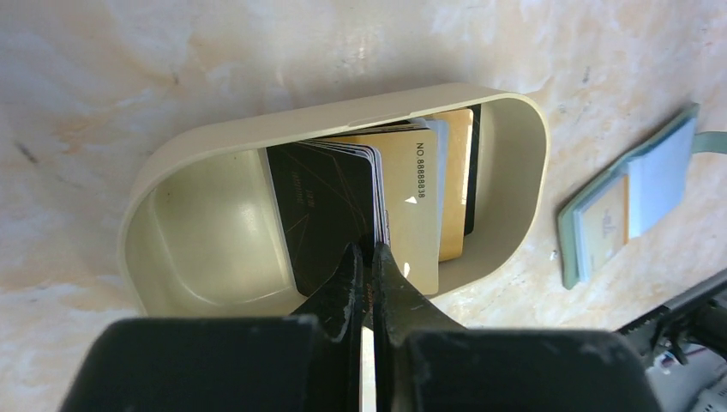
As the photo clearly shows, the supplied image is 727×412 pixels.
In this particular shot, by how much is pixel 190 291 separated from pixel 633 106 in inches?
12.50

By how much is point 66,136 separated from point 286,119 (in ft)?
0.254

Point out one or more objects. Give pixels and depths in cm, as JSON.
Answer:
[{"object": "black card", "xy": [330, 206], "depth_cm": 15.0}, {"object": "tan oval dish", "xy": [342, 115], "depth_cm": 14.7}, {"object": "number", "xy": [421, 172], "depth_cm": 16.2}]

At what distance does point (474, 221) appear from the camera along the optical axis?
225 mm

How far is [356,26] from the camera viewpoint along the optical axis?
0.522 ft

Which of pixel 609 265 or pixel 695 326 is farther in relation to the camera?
pixel 695 326

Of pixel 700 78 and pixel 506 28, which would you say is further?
pixel 700 78

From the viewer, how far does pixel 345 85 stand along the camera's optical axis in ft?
0.552

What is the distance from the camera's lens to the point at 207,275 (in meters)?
0.173

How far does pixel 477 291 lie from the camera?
0.921 feet

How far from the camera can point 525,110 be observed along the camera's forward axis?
0.180 metres

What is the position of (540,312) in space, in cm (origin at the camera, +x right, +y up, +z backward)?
(15.8, -9.9, -34.1)

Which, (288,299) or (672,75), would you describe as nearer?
(288,299)

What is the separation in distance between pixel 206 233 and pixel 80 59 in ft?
0.257

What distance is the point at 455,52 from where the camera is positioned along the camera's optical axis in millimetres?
186

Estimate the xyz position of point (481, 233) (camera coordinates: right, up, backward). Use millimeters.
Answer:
(67, -16, -222)

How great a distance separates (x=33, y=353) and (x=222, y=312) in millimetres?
76

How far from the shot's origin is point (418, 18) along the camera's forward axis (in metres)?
0.171
